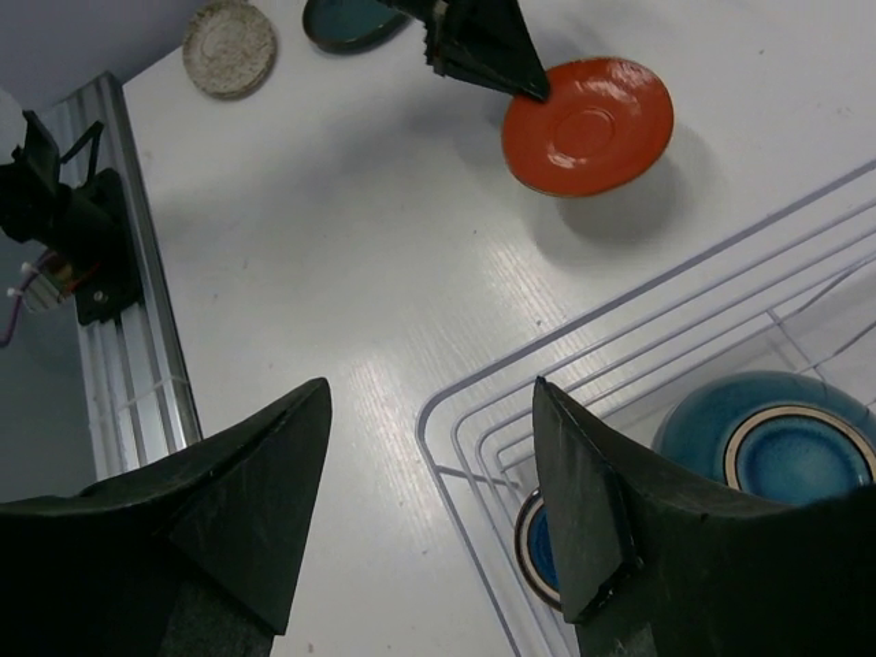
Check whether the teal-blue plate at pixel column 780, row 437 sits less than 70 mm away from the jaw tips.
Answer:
no
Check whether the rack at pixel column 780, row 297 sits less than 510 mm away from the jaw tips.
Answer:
yes
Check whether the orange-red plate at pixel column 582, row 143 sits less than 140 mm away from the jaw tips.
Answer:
no
